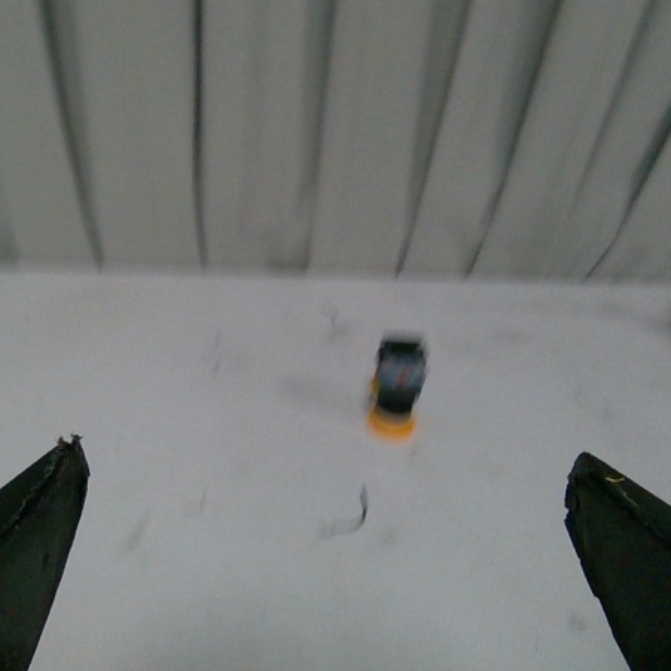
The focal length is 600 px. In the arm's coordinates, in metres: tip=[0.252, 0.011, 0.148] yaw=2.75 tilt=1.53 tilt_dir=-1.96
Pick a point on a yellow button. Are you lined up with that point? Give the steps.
Yellow button: pixel (392, 426)
Going straight down, the gripper lands: below the picture
Error right in the picture ≈ 0.100 m
Error up in the picture ≈ 0.278 m
Picture right, in the arm's axes = (cos(yaw), sin(yaw)) = (cos(2.75), sin(2.75)) = (-0.924, 0.382)
Picture up, in the arm's axes = (-sin(yaw), cos(yaw)) = (-0.382, -0.924)
Move = error right × picture right + error up × picture up = 0.100 × (-0.924, 0.382) + 0.278 × (-0.382, -0.924) = (-0.199, -0.219) m
Goal = tip + move = (0.252, 0.011) + (-0.199, -0.219) = (0.053, -0.208) m
Length of the move = √((-0.199)² + (-0.219)²) = 0.296 m
Lined up (within 0.02 m)? 0.296 ≥ 0.02, so no
